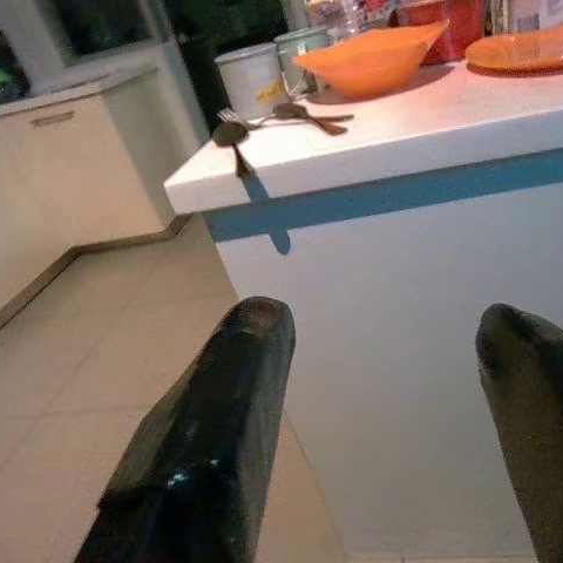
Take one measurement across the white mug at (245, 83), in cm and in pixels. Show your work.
Real size ~ 7.1 cm
Endpoints: (226, 89), (279, 75)
Apparent size = sqrt((279 - 226)**2 + (89 - 75)**2) = 55 px
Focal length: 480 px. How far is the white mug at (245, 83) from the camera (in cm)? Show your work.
Distance = focal length * real size / apparent size = 480 * 7.1 / 55 = 62.0 cm
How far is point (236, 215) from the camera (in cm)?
48.1
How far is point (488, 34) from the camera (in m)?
0.68
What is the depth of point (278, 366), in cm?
8.5
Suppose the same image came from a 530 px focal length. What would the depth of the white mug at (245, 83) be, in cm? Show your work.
Distance = focal length * real size / apparent size = 530 * 7.1 / 55 = 68.4 cm
